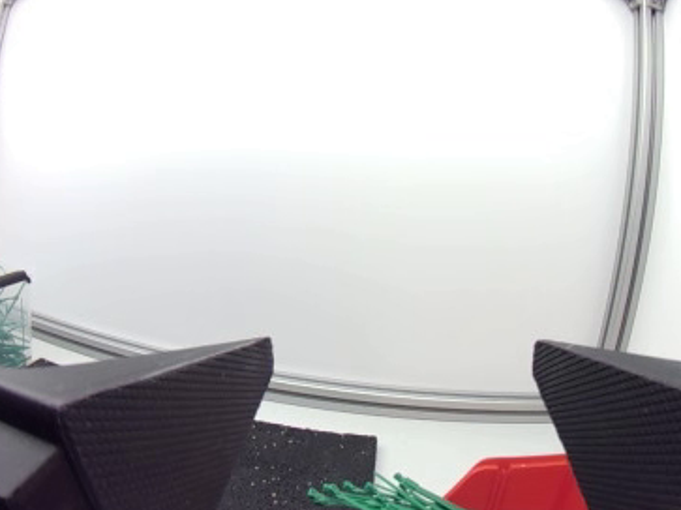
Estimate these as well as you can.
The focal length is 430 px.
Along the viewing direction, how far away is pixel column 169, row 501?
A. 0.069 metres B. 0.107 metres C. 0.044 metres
A
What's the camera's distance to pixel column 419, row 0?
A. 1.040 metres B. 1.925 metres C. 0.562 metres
C
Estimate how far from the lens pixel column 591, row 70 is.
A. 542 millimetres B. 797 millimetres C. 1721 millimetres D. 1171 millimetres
A
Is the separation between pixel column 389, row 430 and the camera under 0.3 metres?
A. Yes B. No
B
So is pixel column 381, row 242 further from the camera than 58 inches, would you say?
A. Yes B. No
B
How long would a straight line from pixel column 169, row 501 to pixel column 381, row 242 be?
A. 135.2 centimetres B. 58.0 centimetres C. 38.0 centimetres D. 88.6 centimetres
B
